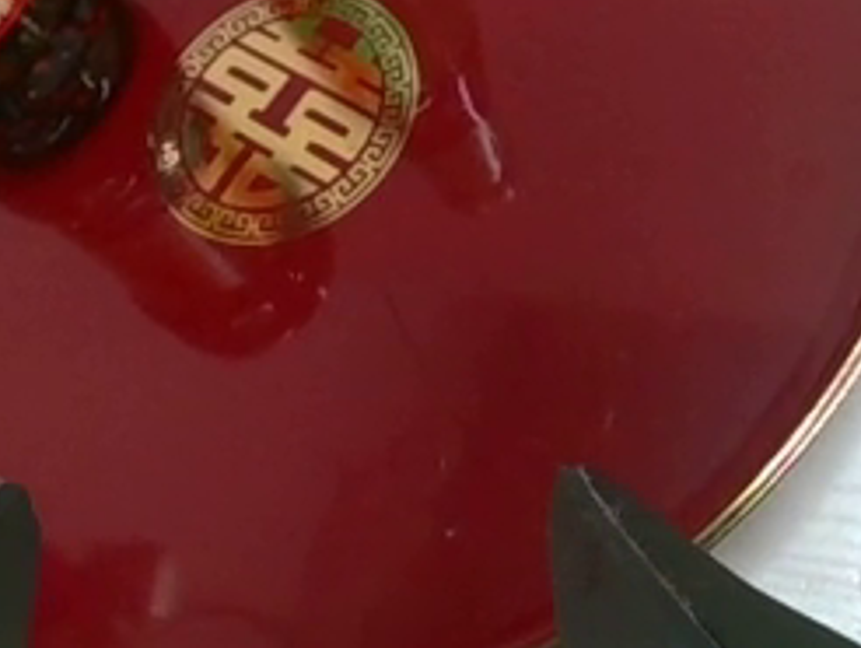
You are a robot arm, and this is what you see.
The gold emblem near (285,120) measures 6.7 centimetres across.
